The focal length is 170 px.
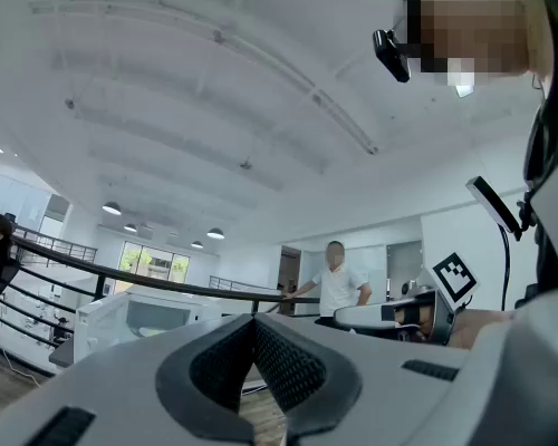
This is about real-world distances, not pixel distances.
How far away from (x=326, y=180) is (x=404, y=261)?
9.074ft

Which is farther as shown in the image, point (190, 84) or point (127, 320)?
point (190, 84)

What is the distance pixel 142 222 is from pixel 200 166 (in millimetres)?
3670

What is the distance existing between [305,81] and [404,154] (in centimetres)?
190.5

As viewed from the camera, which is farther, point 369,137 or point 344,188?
point 344,188

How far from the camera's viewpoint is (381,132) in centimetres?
238.5

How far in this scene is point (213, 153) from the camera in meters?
3.511

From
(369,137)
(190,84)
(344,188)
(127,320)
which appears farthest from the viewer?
(344,188)

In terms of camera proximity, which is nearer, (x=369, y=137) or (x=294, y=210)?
(x=369, y=137)

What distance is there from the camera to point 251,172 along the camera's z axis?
13.280ft

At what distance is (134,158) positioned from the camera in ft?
11.053

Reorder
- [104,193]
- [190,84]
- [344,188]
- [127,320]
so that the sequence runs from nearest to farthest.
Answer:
[127,320] → [190,84] → [344,188] → [104,193]

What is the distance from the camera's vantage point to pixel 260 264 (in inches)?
197.19

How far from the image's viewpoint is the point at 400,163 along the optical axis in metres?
2.408

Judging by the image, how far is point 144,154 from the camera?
3.293 metres

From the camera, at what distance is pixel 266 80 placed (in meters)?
1.978

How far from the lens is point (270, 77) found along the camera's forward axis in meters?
1.929

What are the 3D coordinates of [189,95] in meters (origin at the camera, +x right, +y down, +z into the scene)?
(-1.346, -2.055, 2.062)

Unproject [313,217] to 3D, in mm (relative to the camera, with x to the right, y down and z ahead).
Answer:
(716, -106, 3546)

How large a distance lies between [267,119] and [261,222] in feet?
9.540

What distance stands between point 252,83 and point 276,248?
3.962 meters

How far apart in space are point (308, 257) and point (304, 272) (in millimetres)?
552

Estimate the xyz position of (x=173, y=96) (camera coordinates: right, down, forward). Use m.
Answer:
(-1.558, -2.005, 1.944)
